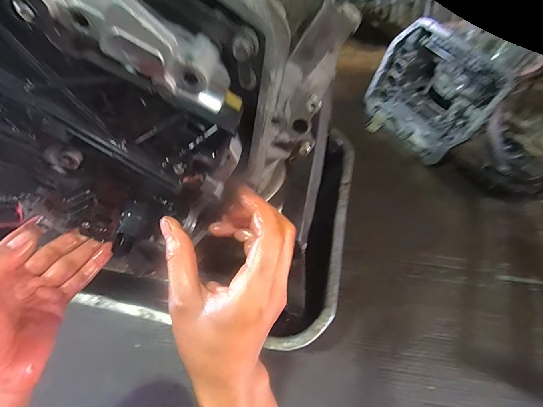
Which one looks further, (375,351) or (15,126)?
(375,351)

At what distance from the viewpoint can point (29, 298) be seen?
0.908 ft

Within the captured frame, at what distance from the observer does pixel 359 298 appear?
67.9 centimetres

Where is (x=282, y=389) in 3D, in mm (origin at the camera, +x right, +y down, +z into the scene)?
(20, 345, 589)

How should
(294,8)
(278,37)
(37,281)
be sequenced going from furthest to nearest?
(37,281)
(294,8)
(278,37)

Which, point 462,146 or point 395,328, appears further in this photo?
point 462,146

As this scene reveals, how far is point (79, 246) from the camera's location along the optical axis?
12.48 inches

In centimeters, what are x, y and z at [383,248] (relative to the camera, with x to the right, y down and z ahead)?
(26.1, 10.5, 73.7)

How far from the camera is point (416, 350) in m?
0.630

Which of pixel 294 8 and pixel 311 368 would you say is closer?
pixel 294 8

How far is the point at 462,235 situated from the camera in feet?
2.474

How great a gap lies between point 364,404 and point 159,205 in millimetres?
553

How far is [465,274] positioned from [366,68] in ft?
2.436

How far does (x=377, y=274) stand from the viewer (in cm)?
70.7

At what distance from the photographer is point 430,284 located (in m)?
0.695

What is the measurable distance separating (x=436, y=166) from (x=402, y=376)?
547mm

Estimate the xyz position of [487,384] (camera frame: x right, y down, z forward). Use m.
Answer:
(0.394, 0.329, 0.578)

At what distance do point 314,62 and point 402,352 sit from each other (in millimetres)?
586

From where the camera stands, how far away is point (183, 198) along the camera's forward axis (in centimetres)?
25.8

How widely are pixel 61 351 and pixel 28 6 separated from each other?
28.72 inches

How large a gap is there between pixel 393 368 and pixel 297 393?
0.191 metres

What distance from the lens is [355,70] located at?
108.1 cm

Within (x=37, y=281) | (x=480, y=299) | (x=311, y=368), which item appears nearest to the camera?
(x=37, y=281)
